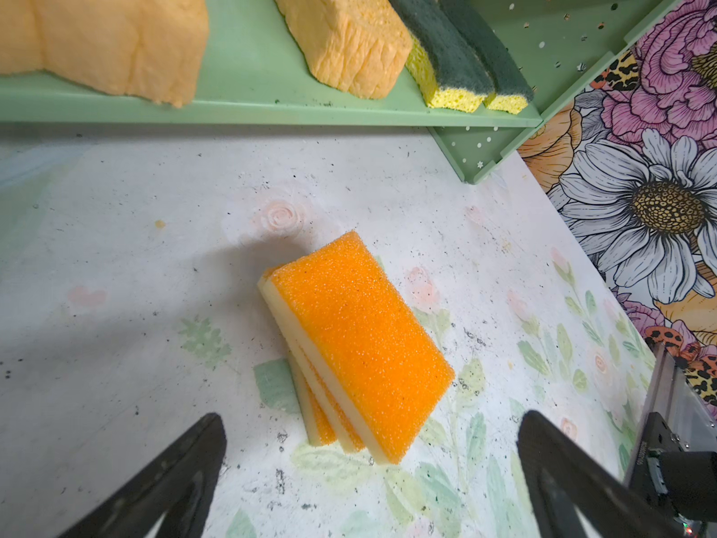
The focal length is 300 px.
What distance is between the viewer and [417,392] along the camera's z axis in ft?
0.593

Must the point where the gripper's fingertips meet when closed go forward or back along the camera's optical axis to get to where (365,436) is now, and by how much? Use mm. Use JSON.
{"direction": "forward", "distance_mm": 74}

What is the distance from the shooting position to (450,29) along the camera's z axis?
228 millimetres

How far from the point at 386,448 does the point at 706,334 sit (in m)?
0.712

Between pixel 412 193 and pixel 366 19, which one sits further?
pixel 412 193

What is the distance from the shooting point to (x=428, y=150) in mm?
438

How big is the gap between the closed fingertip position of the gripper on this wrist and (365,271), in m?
0.115

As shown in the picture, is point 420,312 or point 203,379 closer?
point 203,379

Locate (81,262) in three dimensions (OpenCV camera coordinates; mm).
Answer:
(-163, -4, 187)

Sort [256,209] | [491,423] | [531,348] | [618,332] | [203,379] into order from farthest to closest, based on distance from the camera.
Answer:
[618,332] → [531,348] → [491,423] → [256,209] → [203,379]

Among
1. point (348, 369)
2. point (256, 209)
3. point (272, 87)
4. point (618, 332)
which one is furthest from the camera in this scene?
point (618, 332)

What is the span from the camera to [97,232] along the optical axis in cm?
19.7

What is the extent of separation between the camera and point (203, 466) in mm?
86

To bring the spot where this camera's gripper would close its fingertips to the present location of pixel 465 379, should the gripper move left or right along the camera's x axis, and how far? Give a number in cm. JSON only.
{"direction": "right", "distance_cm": 9.9}

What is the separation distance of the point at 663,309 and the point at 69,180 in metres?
0.859

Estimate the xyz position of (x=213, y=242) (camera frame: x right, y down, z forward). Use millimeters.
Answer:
(-106, -19, 229)

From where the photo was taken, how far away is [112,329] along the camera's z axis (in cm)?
18.0

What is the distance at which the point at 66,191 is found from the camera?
7.80 inches

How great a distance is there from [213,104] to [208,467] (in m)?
0.117

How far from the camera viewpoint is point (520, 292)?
397 mm

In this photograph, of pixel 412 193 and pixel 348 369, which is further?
pixel 412 193

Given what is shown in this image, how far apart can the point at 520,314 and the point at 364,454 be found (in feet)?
0.871

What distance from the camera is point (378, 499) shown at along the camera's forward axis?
20.9 centimetres

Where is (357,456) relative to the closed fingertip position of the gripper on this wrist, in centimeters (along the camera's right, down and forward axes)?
(-0.4, 7.3, 11.9)

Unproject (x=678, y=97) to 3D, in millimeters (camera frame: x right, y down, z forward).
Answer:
(541, -270, 472)

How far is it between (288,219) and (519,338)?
0.968 feet

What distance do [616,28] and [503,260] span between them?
0.255 metres
